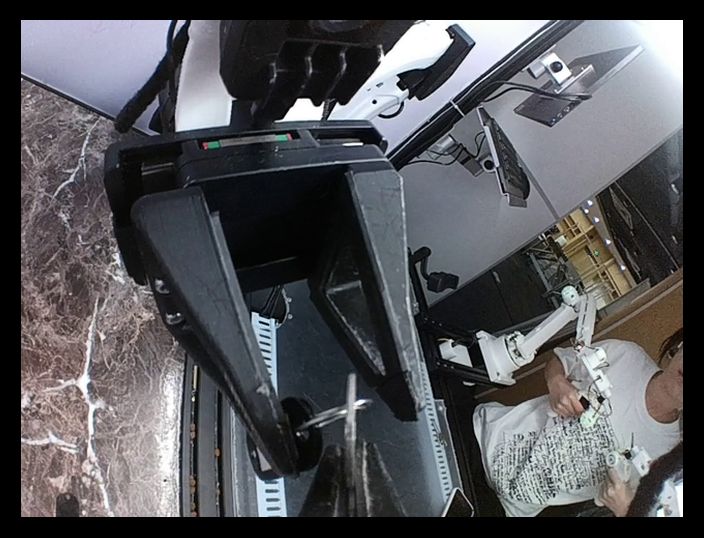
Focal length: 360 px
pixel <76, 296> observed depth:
31.1cm
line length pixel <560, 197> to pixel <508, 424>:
83.9cm
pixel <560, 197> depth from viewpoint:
114.0cm
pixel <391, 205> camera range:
11.4cm
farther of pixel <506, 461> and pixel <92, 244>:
pixel <506, 461>
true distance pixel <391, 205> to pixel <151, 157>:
7.9cm
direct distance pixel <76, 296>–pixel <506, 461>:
95.9cm
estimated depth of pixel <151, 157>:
9.7cm
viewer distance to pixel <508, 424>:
81.9cm
